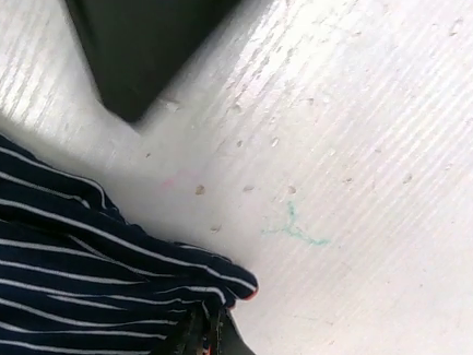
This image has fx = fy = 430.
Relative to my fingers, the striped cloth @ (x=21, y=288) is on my left.
